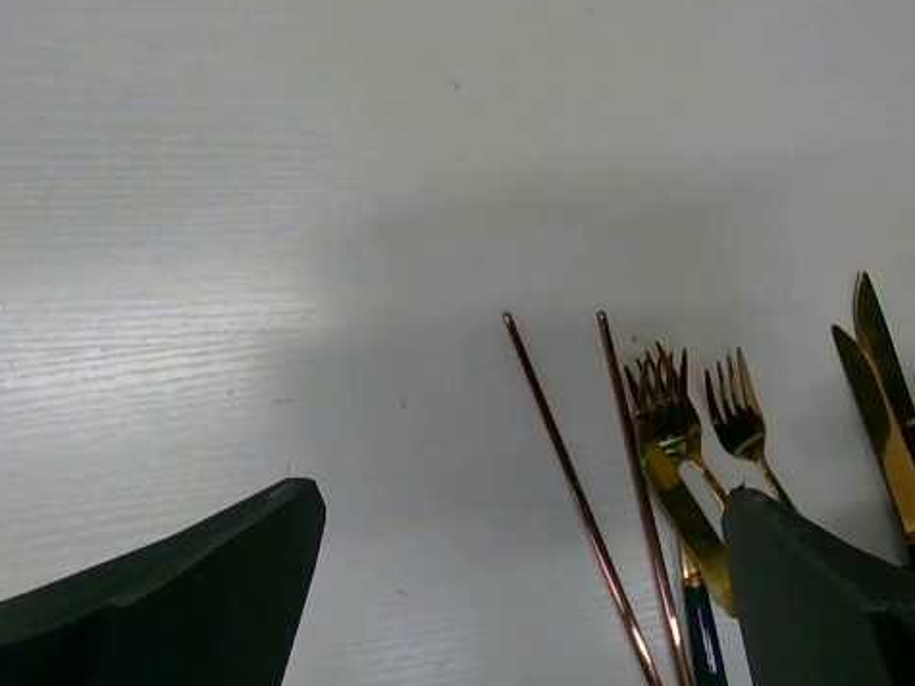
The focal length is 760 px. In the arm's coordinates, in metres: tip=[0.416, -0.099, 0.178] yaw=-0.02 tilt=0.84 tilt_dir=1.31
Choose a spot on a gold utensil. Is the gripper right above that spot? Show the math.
Gold utensil: pixel (736, 417)
Going straight down, the gripper lands at: (429, 425)
Offset right in the picture ≈ 0.135 m
Offset up in the picture ≈ 0.003 m
Picture right, in the arm's axes = (cos(yaw), sin(yaw)) = (cos(-0.02), sin(-0.02)) = (1.000, -0.020)
Picture up, in the arm's axes = (-sin(yaw), cos(yaw)) = (0.020, 1.000)
Move = offset right · picture right + offset up · picture up = 0.135 · (1.000, -0.020) + 0.003 · (0.020, 1.000) = (0.135, 0.000) m
New position = tip + move = (0.416, -0.099) + (0.135, 0.000) = (0.551, -0.099) m
Length of the move = √(0.135² + 0.000²) = 0.135 m
Lined up (within 0.02 m)? 0.135 ≥ 0.02, so no
